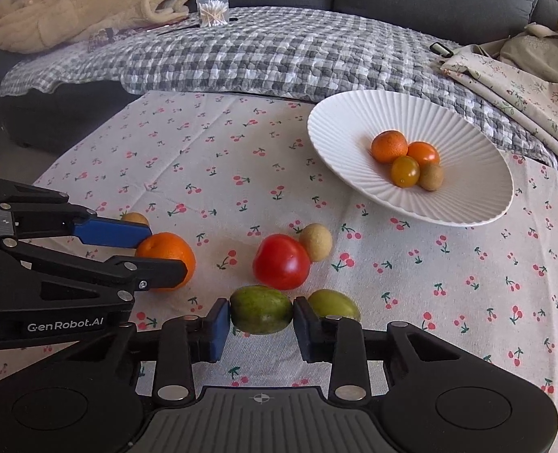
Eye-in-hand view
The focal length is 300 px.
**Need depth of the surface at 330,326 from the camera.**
about 9.9cm

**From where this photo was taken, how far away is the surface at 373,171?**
about 27.2cm

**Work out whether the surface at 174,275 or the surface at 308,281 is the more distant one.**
the surface at 308,281

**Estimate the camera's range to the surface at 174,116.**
about 39.0cm

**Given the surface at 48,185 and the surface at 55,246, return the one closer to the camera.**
the surface at 55,246

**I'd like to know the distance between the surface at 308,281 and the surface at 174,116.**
about 31.2cm

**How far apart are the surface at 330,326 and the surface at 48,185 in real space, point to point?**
about 38.4cm

